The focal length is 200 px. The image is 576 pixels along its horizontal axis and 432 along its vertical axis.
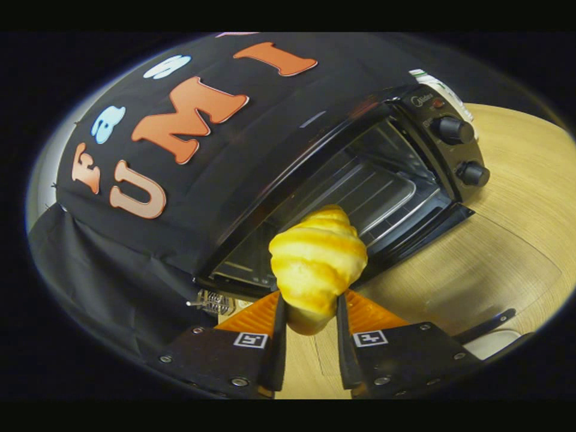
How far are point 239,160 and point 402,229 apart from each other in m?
0.668

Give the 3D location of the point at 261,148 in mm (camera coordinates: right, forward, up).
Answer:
(-106, 700, 291)

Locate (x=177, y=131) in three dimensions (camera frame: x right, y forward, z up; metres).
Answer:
(-0.437, 0.603, 0.372)

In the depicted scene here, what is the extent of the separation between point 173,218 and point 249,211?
86.3 centimetres

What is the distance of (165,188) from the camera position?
29.14 inches

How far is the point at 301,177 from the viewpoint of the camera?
0.494 feet

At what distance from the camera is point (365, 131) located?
132 millimetres

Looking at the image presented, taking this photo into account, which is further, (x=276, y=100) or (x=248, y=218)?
(x=276, y=100)

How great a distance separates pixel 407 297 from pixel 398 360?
19.8cm

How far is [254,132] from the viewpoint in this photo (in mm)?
659

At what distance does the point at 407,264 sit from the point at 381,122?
0.685 ft

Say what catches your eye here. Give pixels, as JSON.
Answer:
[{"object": "toaster oven", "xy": [354, 180]}]

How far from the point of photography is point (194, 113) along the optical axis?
57.2 centimetres

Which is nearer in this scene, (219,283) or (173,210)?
(219,283)

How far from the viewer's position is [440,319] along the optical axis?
14.2 centimetres

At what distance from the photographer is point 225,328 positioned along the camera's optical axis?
0.084 meters

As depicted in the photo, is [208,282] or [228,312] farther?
[228,312]

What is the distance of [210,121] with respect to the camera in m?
0.606
